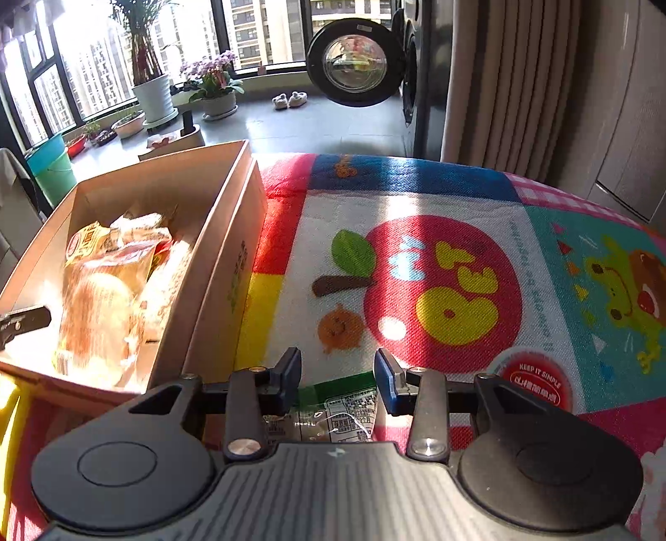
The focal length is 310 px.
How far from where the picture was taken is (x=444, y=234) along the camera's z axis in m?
0.229

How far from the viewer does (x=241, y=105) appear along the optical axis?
2.069 metres

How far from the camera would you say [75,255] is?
19.6 centimetres

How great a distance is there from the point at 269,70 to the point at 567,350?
2616 millimetres

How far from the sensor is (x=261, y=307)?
198 mm

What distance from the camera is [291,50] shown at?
6.569 ft

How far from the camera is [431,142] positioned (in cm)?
91.7

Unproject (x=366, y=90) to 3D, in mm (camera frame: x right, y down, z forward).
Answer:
(165, -924, 1406)

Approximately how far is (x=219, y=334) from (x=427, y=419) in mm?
117

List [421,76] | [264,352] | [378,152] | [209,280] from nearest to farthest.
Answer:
[209,280]
[264,352]
[421,76]
[378,152]

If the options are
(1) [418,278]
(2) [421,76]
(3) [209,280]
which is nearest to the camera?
(3) [209,280]

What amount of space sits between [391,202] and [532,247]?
12.5cm

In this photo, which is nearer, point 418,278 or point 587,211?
point 418,278

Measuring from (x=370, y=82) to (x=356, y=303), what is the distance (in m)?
1.562

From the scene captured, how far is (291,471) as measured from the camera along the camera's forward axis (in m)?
0.048

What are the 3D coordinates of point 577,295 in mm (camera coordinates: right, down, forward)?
(184, 17, 181)

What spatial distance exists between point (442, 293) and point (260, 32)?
2.611 meters

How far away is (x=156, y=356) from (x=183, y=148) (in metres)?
1.030

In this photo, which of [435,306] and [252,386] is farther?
[435,306]

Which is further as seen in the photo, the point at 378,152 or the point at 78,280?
the point at 378,152

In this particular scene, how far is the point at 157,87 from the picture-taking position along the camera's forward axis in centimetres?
179.3

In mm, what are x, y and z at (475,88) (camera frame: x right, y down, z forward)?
(292, -382, 520)

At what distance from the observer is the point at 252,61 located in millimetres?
2079
